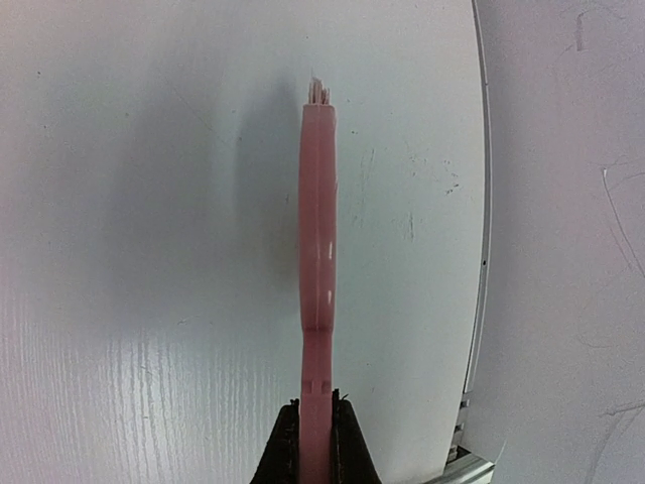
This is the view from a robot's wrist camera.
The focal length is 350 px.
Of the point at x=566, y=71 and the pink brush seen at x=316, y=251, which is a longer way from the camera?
The point at x=566, y=71.
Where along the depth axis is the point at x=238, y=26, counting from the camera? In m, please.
0.195 m.
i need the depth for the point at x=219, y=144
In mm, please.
193 mm.
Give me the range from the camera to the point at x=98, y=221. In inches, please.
6.4 in.
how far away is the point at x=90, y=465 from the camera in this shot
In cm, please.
15.4 cm.
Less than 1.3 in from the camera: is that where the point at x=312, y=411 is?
No.
